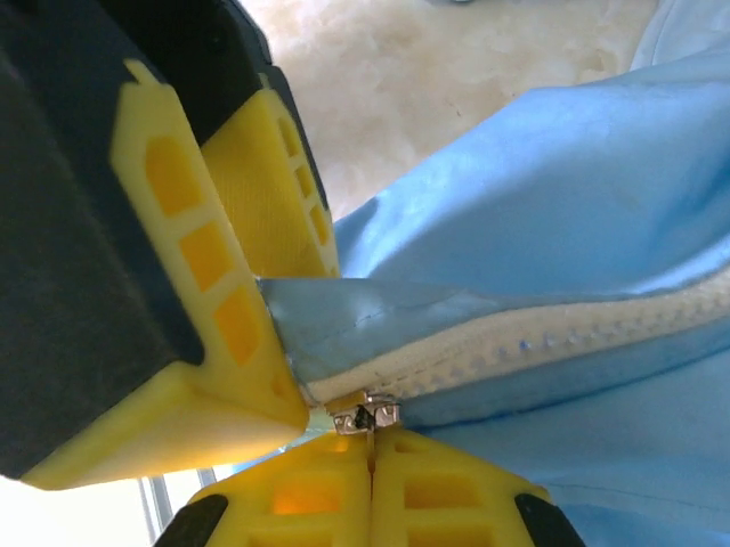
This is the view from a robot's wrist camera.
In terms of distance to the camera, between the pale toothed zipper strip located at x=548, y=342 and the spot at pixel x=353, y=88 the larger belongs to the spot at pixel x=353, y=88.
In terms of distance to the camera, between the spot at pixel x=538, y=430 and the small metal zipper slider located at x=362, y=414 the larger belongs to the spot at pixel x=538, y=430.
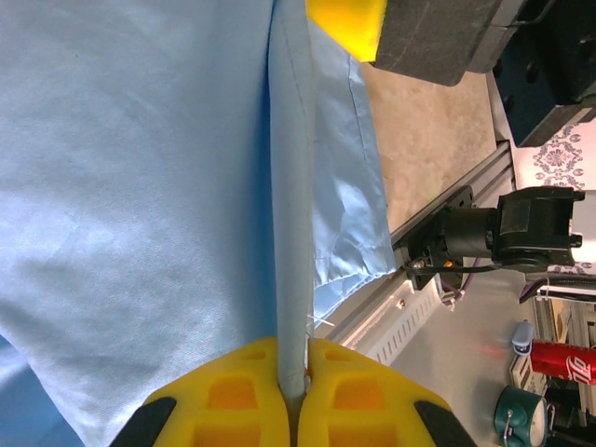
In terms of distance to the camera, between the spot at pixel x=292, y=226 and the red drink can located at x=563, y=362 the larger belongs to the red drink can located at x=563, y=362.
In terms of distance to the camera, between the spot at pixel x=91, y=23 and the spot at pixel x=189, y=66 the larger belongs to the spot at pixel x=189, y=66.
